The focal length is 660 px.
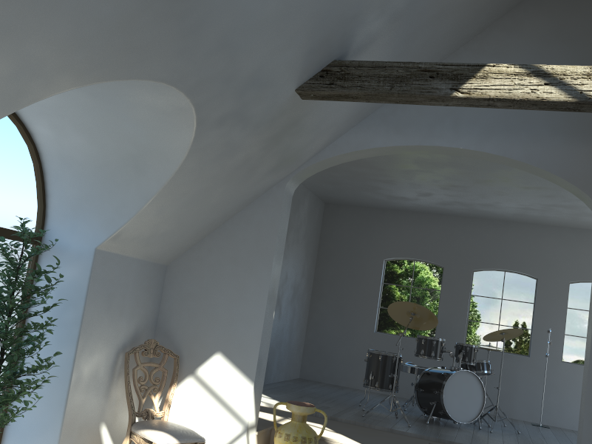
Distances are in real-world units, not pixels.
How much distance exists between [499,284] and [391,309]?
2962 millimetres

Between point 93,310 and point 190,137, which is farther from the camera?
point 93,310

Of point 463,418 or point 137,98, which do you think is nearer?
point 137,98

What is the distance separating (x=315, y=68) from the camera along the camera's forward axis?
451 cm

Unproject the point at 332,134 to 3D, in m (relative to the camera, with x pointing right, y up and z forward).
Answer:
(0.31, 0.75, 5.64)

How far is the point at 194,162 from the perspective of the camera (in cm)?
465

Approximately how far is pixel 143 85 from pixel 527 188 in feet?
18.2

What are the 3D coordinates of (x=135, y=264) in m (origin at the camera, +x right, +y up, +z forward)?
(-1.36, -0.36, 5.50)

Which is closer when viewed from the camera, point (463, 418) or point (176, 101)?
point (176, 101)

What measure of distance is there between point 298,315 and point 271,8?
23.5 ft

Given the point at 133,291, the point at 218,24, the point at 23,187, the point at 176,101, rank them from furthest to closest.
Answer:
the point at 133,291
the point at 23,187
the point at 176,101
the point at 218,24

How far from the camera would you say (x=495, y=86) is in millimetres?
4213

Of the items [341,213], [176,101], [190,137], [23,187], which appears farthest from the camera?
[341,213]

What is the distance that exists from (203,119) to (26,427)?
8.80ft

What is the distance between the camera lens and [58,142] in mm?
4801

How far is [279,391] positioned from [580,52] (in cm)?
549

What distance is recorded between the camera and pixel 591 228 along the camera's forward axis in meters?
9.85

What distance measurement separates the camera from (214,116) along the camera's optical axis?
4291mm

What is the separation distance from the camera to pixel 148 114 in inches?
168

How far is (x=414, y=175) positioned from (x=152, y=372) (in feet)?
13.6

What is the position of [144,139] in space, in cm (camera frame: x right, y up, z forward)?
(-105, 57, 452)

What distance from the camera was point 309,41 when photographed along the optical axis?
417 centimetres

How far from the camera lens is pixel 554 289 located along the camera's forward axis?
991 cm
